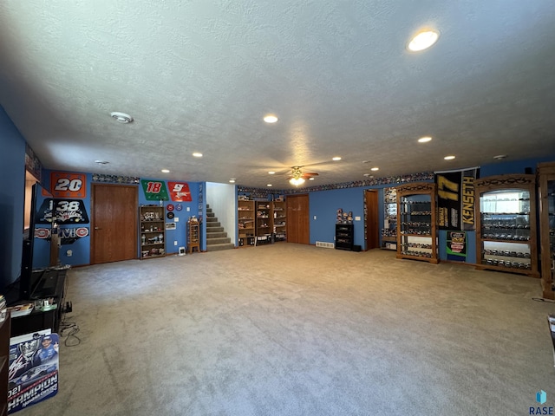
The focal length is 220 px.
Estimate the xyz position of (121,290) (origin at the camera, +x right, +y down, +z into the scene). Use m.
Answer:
(-2.74, 1.46, 3.91)

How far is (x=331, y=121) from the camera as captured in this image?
2.63m

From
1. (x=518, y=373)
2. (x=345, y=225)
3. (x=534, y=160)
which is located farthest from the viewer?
(x=345, y=225)

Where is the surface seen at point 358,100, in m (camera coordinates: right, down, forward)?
(0.79, -1.04, 2.15)

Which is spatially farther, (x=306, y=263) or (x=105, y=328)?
(x=306, y=263)

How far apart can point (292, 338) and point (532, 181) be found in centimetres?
584

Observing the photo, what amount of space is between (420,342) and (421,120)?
2.46 m

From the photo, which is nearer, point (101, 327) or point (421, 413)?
point (421, 413)

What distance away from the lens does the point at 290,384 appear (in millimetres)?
1737

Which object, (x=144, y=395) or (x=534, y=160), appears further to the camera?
(x=534, y=160)

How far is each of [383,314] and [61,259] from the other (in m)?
7.26

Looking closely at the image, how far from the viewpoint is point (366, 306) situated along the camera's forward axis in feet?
10.4

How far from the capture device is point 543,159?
15.4 ft

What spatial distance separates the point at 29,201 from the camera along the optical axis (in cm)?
311

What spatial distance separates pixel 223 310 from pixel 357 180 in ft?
20.5

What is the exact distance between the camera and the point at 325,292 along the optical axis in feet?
12.2

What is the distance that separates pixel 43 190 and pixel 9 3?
3290mm

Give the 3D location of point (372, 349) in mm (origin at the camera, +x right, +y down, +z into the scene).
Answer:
(928, 1385, 2168)

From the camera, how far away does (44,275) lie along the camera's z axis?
3203 millimetres

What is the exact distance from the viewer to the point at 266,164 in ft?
15.9

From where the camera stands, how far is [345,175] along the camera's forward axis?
6512 millimetres

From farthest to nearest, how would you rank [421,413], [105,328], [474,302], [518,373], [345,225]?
[345,225] > [474,302] > [105,328] > [518,373] > [421,413]

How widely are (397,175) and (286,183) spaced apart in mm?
3559
